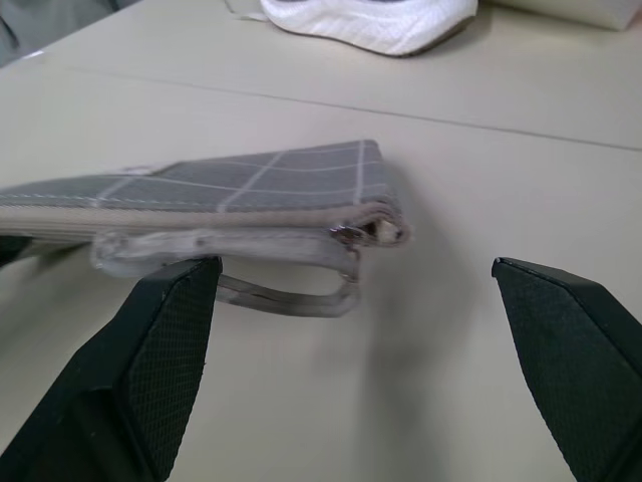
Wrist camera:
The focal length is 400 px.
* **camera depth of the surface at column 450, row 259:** 167 millimeters
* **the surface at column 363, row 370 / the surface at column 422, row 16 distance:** 282 millimeters
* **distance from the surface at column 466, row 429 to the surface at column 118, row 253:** 112 millimeters
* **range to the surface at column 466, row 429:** 121 millimeters
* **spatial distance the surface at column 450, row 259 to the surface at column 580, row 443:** 104 millimeters
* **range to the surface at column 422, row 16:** 305 millimeters
